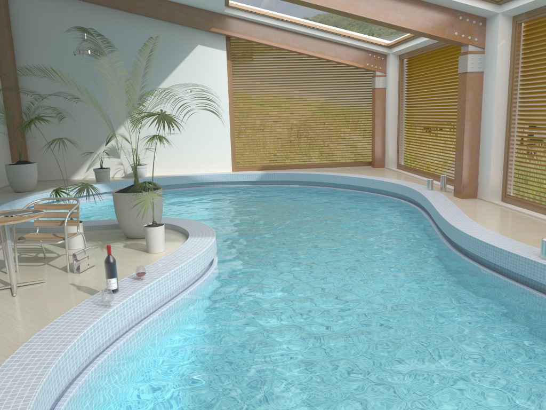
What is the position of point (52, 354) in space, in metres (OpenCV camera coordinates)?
(-1.47, 0.99, 3.14)

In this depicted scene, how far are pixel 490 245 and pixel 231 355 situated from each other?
10.9ft

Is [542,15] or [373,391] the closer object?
[373,391]

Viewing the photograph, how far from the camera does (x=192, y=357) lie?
12.2 ft

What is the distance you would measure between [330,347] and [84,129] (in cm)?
1089

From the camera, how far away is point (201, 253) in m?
5.39

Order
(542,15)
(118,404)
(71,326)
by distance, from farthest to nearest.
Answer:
(542,15), (71,326), (118,404)

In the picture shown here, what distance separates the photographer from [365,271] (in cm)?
557

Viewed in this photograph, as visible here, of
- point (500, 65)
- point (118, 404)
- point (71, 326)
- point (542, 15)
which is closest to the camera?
point (118, 404)

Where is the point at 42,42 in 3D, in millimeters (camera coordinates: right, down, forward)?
(-5925, -4158, 12148)

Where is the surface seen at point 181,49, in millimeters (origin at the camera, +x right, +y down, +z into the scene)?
(-2422, -4102, 12523)

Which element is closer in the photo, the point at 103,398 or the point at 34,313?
the point at 103,398

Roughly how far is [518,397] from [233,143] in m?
11.0

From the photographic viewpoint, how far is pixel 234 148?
13.3 meters

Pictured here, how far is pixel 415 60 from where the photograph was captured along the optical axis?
12.2 m

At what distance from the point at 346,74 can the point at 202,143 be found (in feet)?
15.0

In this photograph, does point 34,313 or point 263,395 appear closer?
point 263,395

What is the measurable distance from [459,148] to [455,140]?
30.2ft

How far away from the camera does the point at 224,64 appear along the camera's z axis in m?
12.7

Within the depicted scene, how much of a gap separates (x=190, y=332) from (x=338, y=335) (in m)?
1.29

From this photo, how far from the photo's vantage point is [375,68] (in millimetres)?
12805

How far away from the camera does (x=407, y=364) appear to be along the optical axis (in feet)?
11.6

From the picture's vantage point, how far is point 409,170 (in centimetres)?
1213
